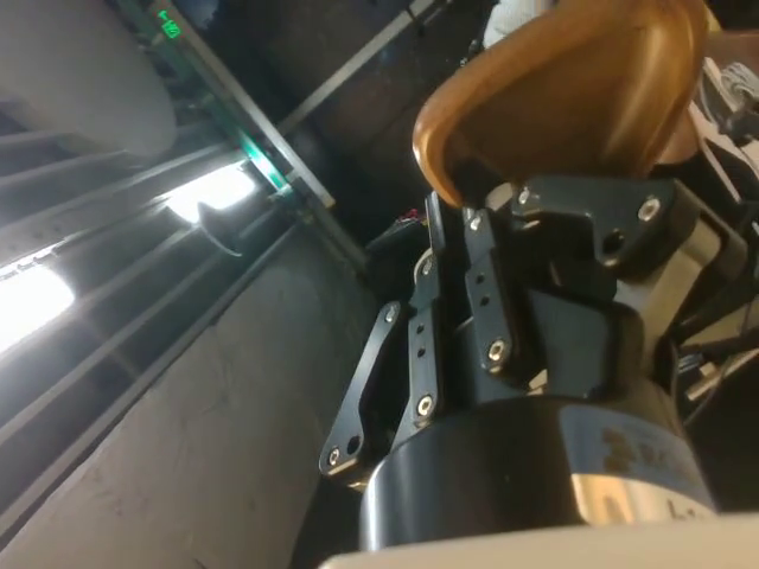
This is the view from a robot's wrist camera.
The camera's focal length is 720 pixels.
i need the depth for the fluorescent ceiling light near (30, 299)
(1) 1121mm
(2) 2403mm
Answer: 2
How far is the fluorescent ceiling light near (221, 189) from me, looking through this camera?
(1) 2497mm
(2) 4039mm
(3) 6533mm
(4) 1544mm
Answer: 2
